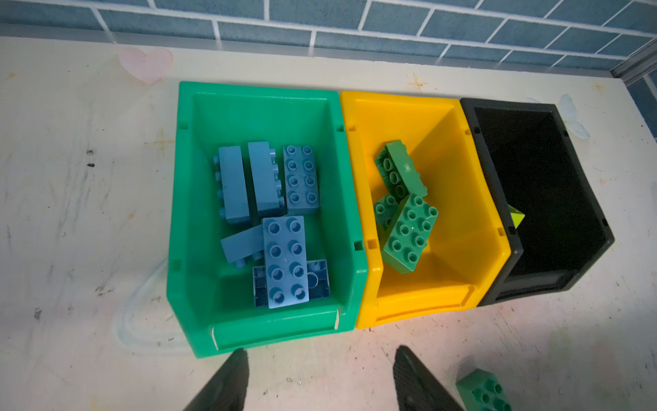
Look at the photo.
[request] If this photo were rotated 90 degrees clockwise, would the black bin at (535,176) end up nearer the bottom or top?
[reply] bottom
[request] Would a rule saying the gripper must be to the right of the light blue lego at (229,176), in the camera's view, be satisfied?
[reply] yes
